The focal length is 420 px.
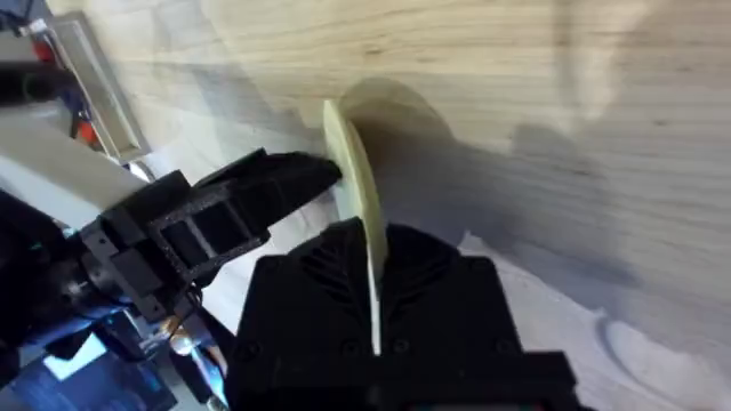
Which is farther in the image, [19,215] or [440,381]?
[19,215]

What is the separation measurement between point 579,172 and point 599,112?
0.080ft

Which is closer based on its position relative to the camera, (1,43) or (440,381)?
(440,381)

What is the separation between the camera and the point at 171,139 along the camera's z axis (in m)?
0.477

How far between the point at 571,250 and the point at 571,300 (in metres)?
0.027

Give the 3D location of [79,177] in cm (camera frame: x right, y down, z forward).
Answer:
(-16.5, -1.3, 23.6)

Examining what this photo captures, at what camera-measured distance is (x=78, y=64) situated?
0.504m

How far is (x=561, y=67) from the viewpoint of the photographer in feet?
0.462

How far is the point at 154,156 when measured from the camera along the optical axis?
0.565m

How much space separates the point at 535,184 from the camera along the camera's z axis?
170 mm

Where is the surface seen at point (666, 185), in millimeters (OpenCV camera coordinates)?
(96, -5, 135)

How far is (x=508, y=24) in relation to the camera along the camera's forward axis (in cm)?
14.6

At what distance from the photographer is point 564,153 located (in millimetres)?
154

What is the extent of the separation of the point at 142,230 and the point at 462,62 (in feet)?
0.574

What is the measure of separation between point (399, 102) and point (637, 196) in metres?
0.107

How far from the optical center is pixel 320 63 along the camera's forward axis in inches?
8.98

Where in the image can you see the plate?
(348,161)

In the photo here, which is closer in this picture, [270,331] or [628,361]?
[270,331]
